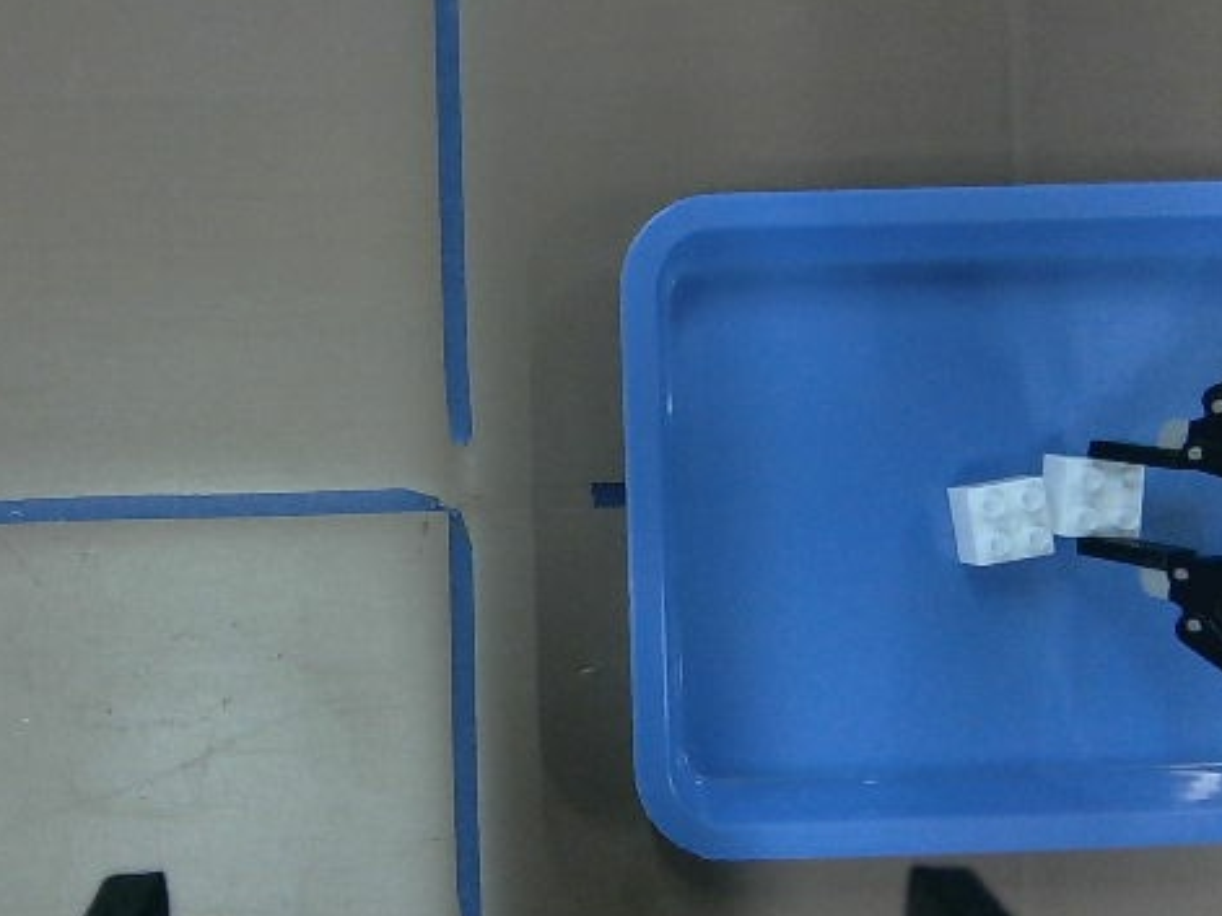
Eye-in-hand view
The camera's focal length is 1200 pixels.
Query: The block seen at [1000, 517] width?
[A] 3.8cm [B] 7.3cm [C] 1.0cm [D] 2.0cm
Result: A
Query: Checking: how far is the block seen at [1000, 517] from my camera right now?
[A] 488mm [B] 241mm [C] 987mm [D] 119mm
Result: A
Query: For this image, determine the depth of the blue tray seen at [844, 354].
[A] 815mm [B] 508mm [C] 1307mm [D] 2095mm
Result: B
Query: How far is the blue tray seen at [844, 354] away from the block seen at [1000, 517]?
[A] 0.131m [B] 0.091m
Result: B
